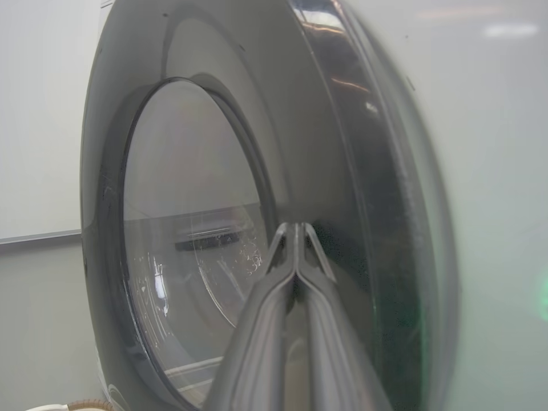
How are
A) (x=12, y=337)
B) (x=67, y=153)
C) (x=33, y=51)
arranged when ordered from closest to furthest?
(x=12, y=337) → (x=33, y=51) → (x=67, y=153)

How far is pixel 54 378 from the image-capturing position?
55.8 cm

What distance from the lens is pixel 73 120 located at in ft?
2.903

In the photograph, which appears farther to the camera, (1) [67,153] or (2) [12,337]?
(1) [67,153]

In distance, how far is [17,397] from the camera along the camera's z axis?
0.508 meters

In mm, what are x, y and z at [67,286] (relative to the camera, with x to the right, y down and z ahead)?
(-607, 237, 828)

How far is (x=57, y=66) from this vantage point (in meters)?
0.800

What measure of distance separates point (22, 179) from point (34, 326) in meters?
0.469

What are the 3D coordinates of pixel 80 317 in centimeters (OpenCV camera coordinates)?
(-49.6, 28.8, 72.3)

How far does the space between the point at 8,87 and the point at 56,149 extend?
203 millimetres

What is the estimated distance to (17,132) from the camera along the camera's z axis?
81.2 cm

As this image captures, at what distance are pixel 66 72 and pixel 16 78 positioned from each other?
0.123 meters

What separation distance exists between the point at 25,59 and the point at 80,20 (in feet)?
0.609

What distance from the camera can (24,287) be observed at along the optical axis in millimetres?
787

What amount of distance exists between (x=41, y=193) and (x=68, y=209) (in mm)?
100

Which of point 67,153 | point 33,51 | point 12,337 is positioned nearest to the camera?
point 12,337

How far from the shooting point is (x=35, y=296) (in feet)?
2.509

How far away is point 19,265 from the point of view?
88.1cm

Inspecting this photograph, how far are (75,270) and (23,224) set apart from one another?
9.33 inches

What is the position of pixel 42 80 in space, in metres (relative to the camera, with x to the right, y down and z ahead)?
(-0.661, -0.358, 0.794)

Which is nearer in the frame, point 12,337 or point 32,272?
point 12,337

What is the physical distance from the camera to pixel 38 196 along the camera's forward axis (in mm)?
913

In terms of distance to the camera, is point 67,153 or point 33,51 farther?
point 67,153
